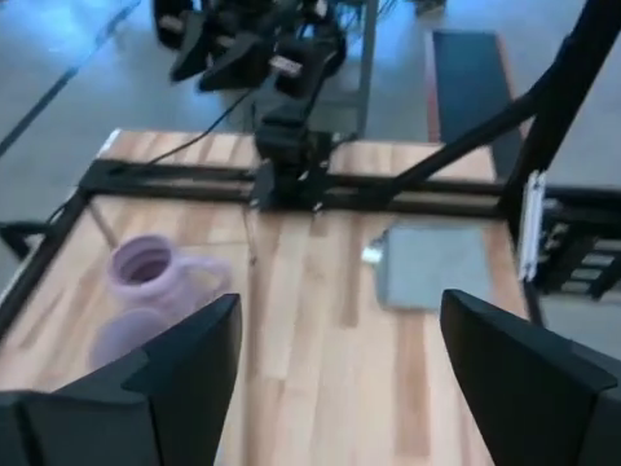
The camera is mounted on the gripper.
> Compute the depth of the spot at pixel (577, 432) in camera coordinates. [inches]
2.4 inches.
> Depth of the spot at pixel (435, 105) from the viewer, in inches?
About 81.4 inches.
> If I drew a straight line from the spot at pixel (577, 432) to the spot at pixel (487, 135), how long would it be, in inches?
The distance is about 24.7 inches.
